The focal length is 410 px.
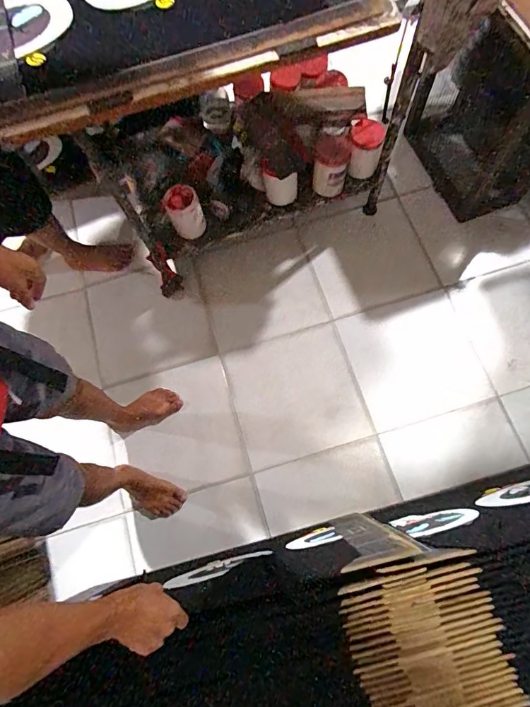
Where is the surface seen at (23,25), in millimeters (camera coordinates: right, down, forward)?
(-494, -672, 835)

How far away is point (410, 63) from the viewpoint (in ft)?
3.20

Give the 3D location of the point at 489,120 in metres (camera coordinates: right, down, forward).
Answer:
(0.836, -0.867, 1.518)

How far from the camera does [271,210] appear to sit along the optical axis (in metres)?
1.36

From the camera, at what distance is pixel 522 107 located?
4.721 ft

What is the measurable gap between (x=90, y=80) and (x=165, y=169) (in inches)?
27.62

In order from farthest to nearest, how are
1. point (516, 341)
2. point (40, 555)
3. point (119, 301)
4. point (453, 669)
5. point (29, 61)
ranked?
point (119, 301), point (516, 341), point (40, 555), point (29, 61), point (453, 669)

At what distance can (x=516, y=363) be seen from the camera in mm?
1326

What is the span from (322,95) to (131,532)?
146.9cm

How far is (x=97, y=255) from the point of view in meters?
1.53

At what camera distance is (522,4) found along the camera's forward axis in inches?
39.84

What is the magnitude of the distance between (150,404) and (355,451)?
658 millimetres

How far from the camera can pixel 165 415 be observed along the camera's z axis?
131.3cm

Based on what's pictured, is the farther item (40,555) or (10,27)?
(40,555)

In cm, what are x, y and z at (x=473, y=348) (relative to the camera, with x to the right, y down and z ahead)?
(69.1, -1.8, 134.9)

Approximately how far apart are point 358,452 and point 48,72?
119.8 cm

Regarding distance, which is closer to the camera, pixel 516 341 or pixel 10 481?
pixel 10 481

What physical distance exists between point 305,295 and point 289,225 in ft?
0.94

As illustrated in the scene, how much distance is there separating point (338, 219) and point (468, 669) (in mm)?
1452

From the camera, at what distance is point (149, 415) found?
1.29 metres

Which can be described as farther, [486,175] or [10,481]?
[486,175]

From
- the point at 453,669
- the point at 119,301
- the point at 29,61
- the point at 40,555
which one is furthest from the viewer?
the point at 119,301

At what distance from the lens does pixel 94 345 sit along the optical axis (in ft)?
4.61
